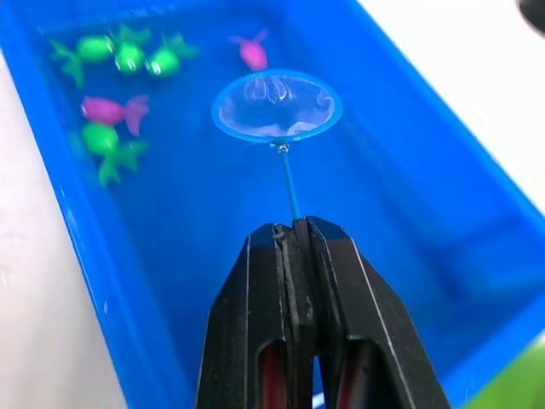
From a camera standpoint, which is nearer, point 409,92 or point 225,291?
point 225,291

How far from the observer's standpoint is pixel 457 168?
183mm

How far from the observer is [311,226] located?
0.083 meters

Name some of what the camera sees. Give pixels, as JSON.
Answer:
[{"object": "net", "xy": [277, 106]}]

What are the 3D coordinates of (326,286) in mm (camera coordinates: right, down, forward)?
(11, 17, 66)

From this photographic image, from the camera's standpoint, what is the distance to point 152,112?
0.215 meters

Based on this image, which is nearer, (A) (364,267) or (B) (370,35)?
(A) (364,267)

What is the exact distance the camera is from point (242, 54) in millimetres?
239

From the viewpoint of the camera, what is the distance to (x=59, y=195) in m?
0.125

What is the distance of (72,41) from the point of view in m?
0.221

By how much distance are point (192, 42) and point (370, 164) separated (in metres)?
0.156

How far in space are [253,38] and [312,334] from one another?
24.6cm

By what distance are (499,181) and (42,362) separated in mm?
245

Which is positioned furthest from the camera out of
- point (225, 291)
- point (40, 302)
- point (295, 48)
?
point (295, 48)

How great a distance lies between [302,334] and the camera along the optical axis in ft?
0.196

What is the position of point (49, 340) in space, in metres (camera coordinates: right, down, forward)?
(-0.113, 0.070, 0.167)

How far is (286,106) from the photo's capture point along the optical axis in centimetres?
19.4

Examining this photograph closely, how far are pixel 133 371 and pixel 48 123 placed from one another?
0.107 metres
